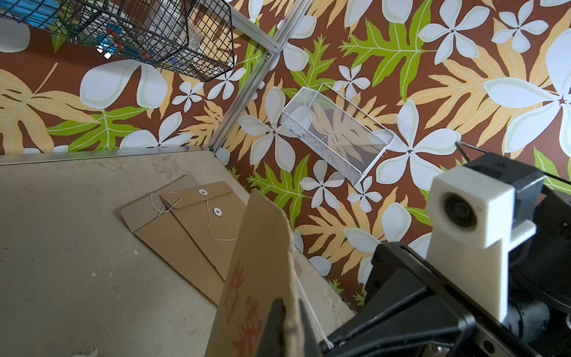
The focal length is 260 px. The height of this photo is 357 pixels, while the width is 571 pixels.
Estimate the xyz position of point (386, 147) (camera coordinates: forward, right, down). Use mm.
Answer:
(683, 273, -80)

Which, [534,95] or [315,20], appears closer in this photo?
[534,95]

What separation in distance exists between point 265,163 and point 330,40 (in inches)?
16.41

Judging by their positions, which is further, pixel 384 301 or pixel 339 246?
pixel 339 246

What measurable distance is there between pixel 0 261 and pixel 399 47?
2.823ft

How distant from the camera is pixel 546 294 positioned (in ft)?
0.572

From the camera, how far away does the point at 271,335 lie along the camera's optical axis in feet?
0.252

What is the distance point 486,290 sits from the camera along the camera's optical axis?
0.482ft

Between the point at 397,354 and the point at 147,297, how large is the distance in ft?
1.305

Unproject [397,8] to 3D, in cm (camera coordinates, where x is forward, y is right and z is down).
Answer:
(65.9, 29.8, -42.4)

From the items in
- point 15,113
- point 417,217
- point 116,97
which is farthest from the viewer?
point 417,217

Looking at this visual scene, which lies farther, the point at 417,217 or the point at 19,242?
the point at 417,217

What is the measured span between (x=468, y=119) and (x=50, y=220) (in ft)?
2.863

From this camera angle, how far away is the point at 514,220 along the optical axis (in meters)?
0.128

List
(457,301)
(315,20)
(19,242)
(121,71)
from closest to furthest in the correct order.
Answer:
(457,301) → (19,242) → (121,71) → (315,20)

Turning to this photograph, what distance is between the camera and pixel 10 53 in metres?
0.370

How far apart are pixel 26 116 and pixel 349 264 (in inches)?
32.19

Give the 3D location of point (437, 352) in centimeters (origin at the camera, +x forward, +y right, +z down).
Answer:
(14.6, 8.6, 9.2)

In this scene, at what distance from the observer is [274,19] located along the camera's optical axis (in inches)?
28.89

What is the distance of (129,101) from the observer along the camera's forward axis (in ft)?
1.883

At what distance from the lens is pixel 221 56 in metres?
0.679

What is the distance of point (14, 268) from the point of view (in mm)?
343

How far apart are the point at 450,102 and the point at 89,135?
0.851 meters
